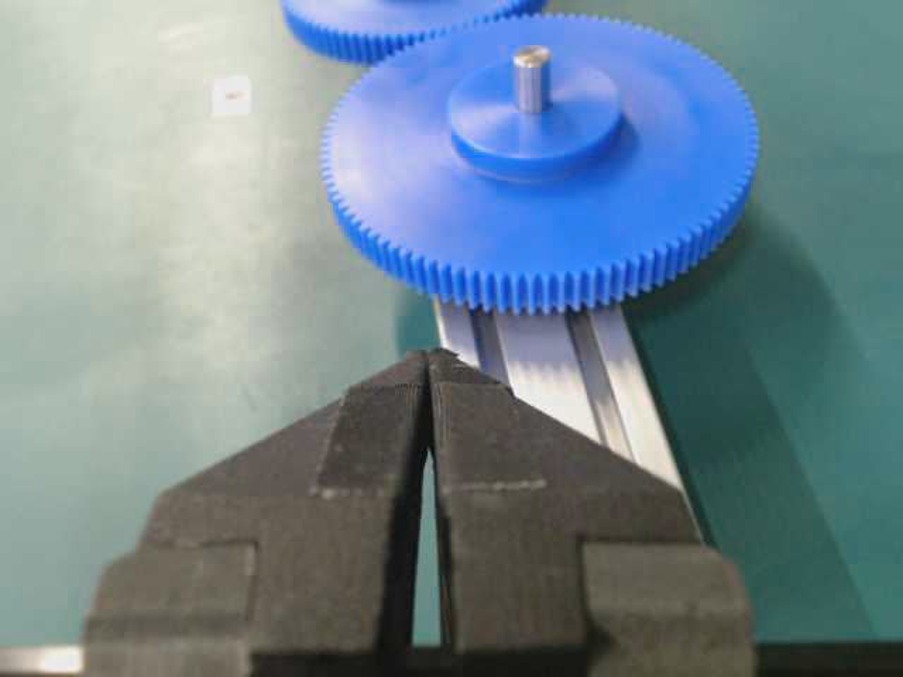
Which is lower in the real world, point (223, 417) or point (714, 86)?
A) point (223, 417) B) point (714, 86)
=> A
